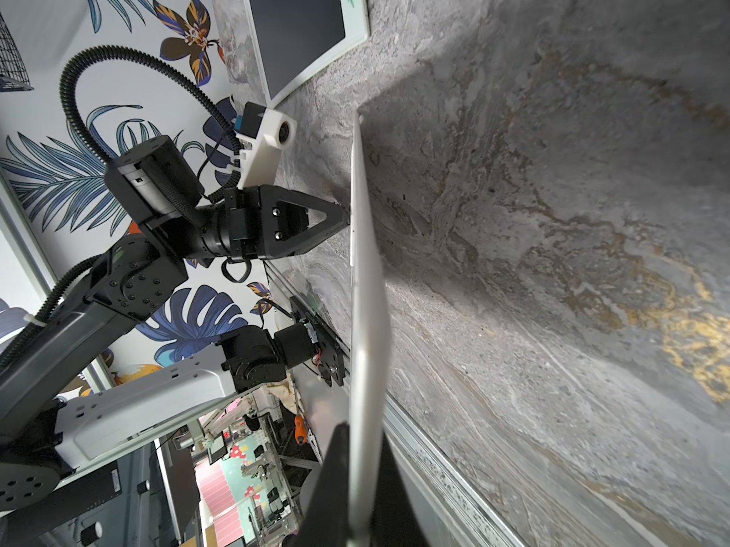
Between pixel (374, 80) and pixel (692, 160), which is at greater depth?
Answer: pixel (374, 80)
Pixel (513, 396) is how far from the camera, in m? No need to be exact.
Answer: roughly 0.20 metres
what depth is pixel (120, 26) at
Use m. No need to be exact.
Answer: roughly 0.54 metres
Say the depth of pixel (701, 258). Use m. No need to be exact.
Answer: roughly 0.11 metres
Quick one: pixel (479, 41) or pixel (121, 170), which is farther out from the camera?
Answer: pixel (121, 170)
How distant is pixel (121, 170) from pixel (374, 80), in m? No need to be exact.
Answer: roughly 0.24 metres
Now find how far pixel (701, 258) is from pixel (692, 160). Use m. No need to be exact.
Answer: roughly 0.03 metres
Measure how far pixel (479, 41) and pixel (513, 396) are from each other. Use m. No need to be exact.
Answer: roughly 0.19 metres
